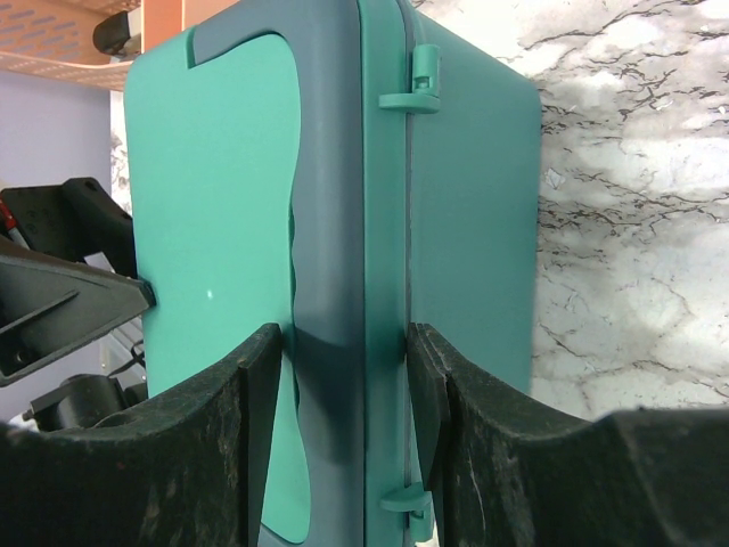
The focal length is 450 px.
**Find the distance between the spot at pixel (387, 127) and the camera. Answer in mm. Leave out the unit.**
130

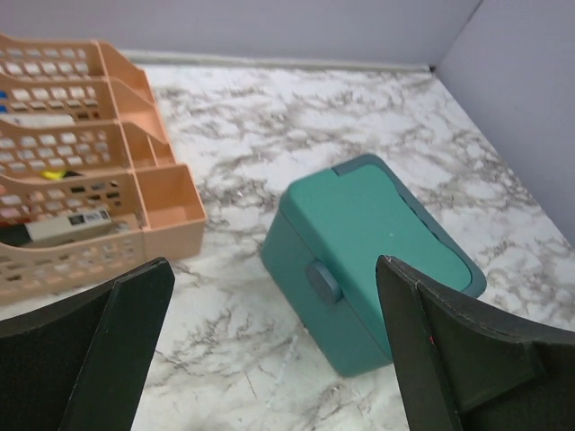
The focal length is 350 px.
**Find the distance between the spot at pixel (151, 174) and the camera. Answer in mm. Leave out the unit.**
414

